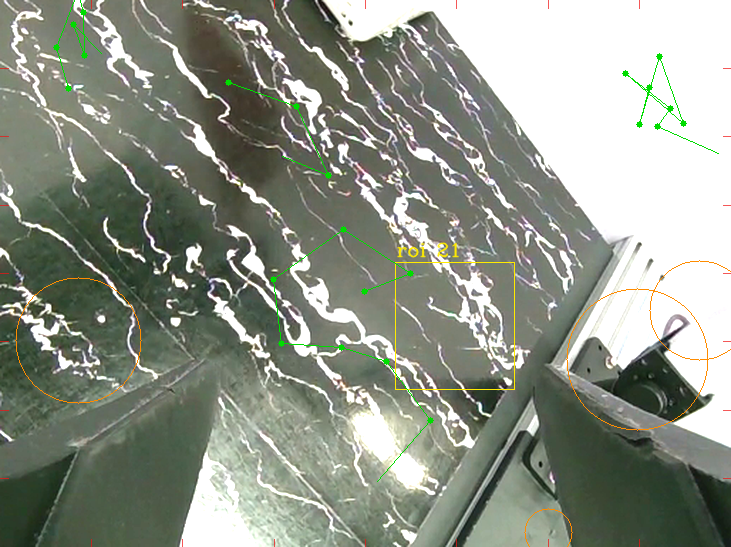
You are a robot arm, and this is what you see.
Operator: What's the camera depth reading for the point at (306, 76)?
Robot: Around 54.8 cm.
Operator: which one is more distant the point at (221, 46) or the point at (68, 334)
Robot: The point at (221, 46).
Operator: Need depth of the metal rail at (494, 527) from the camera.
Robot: Around 48.3 cm.
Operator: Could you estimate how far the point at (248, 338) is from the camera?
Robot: Around 42.6 cm.
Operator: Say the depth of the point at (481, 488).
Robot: Around 50.1 cm.
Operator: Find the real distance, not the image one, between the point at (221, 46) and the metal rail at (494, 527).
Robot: Around 49.6 cm.
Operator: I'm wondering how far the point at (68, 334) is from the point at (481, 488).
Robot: Around 36.8 cm.
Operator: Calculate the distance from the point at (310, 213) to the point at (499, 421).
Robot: Around 27.1 cm.
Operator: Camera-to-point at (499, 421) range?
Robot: Around 53.5 cm.
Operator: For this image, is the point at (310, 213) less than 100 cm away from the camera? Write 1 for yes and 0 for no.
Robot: 1
